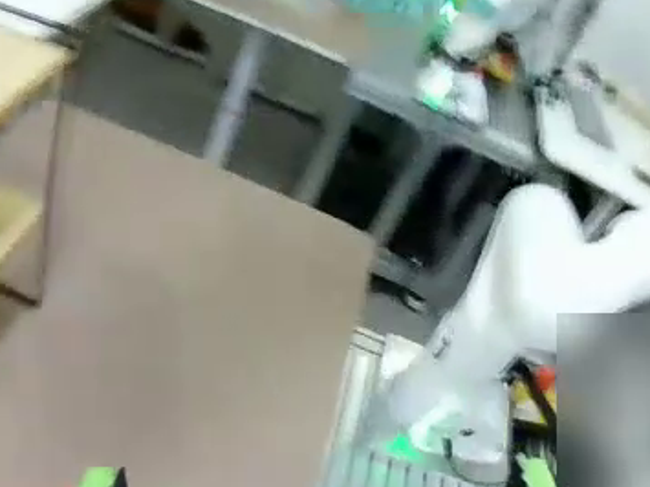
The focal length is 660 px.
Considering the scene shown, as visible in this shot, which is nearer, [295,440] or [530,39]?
[295,440]

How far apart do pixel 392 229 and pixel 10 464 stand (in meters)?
1.689

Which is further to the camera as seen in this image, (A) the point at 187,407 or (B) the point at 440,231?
(B) the point at 440,231

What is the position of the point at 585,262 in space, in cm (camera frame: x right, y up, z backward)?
(30.2, -1.9, -73.1)

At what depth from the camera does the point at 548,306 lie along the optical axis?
73.1cm

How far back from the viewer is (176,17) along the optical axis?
267.2 cm

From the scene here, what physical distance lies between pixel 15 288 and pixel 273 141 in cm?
188.1

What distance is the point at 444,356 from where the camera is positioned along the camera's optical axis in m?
0.914

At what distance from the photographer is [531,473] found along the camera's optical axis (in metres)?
0.121

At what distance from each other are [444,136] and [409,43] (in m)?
0.468

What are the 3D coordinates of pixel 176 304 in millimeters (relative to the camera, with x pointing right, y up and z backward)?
(-186, -76, -816)

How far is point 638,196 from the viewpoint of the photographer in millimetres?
1821

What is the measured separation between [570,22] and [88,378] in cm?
200.9

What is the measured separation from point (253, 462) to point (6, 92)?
46.2cm

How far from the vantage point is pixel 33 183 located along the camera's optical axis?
86.9cm

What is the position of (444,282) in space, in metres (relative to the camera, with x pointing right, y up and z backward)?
(0.392, -0.126, -2.158)

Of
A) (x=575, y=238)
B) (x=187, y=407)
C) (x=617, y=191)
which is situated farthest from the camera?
(x=617, y=191)

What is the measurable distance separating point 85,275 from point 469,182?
1855 mm

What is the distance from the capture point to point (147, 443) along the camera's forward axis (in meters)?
0.665

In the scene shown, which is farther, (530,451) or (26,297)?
(530,451)

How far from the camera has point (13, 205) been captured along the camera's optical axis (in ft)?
2.014

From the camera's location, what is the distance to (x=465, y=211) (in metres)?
2.443

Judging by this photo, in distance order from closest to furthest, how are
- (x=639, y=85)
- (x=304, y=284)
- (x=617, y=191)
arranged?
(x=304, y=284), (x=617, y=191), (x=639, y=85)
